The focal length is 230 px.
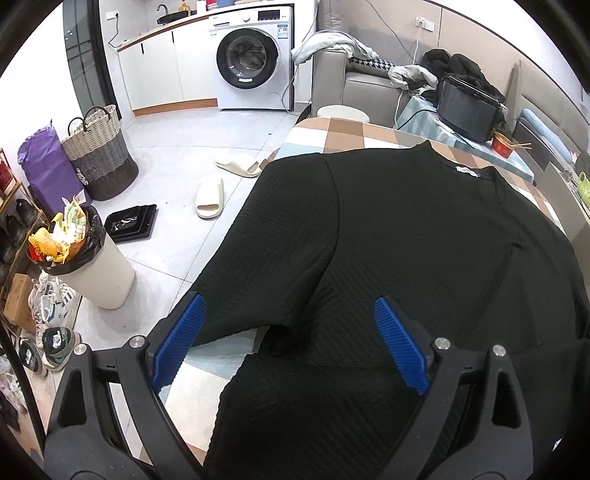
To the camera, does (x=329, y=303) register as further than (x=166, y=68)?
No

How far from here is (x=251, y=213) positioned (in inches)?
10.02

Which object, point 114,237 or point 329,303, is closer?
point 329,303

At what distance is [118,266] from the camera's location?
2.283ft

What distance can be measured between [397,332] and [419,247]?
16.9 cm

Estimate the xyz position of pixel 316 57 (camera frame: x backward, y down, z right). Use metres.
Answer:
(-1.106, -1.089, 0.177)

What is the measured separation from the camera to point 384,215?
250 millimetres

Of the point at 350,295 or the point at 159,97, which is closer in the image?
the point at 350,295

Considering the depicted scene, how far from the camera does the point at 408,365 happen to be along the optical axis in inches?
2.70

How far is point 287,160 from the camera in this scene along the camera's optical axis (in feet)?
1.07

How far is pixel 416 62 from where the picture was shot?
4.581 feet

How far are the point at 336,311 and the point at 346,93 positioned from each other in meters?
1.46

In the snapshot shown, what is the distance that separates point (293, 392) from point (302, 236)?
14.9 cm

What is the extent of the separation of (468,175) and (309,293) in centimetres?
38.0

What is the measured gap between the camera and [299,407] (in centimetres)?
11.7

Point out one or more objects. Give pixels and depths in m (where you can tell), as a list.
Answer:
- full white bin (92, 266)
- black appliance (468, 115)
- red bowl (505, 144)
- checked cloth (343, 137): 0.394 m

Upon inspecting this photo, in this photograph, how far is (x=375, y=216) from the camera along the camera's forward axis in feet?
0.81

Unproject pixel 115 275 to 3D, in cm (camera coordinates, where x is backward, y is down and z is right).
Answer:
(-67.5, 17.2, -66.8)
